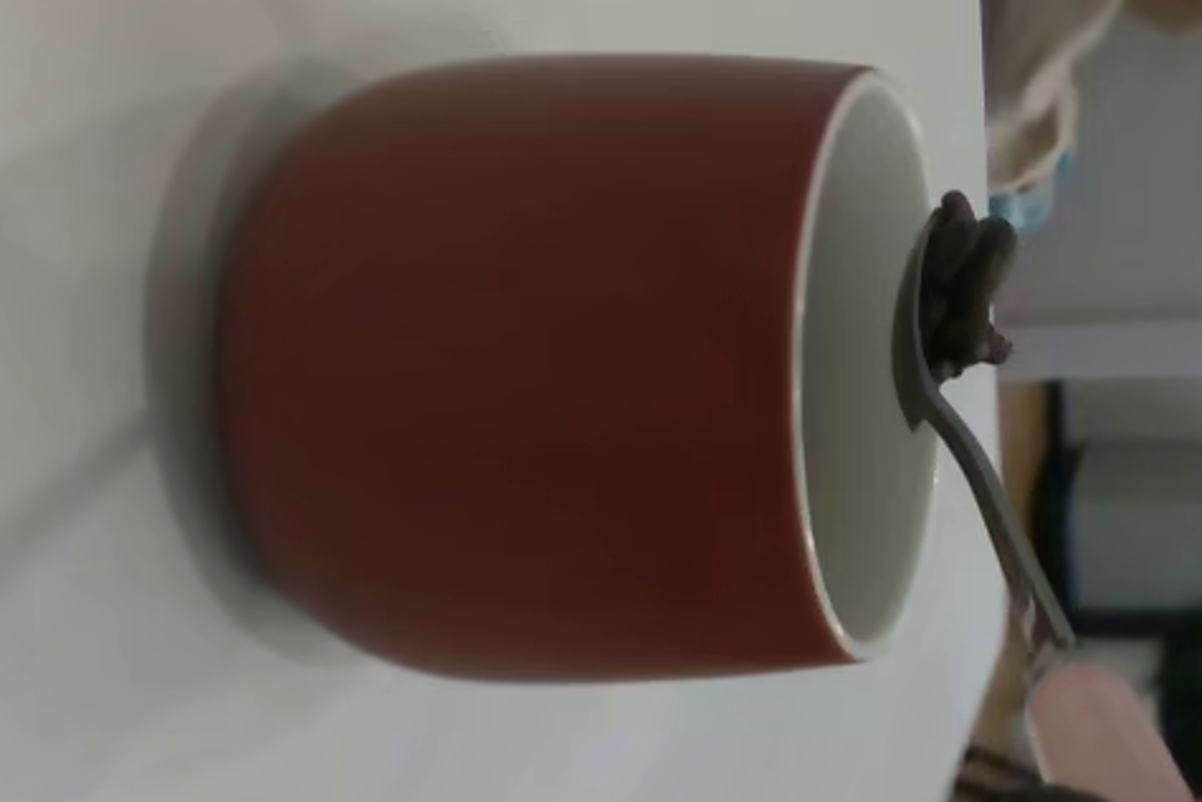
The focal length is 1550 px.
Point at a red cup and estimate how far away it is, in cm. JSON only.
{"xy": [563, 418], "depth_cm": 19.9}
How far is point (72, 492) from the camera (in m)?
0.204
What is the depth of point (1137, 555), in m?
4.366
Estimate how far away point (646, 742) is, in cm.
38.8
